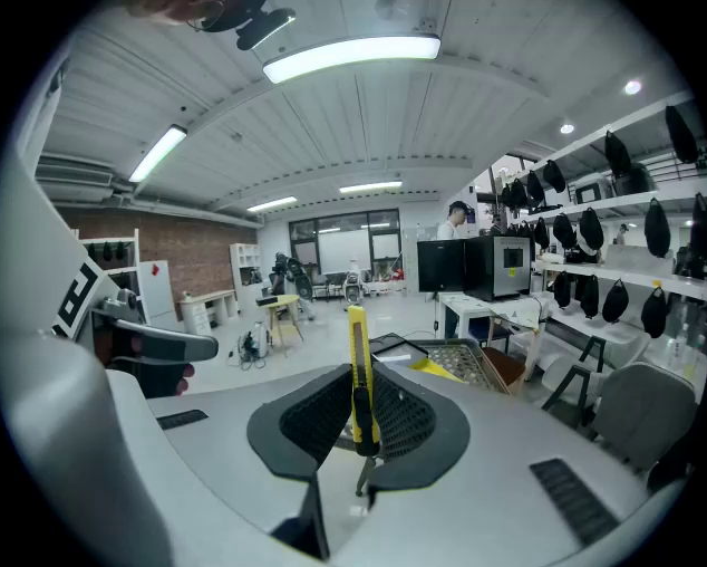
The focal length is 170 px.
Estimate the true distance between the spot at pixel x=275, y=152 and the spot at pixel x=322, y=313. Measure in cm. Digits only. 324
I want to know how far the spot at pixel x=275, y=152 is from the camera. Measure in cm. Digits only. 213
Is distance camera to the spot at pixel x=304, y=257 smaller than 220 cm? No.
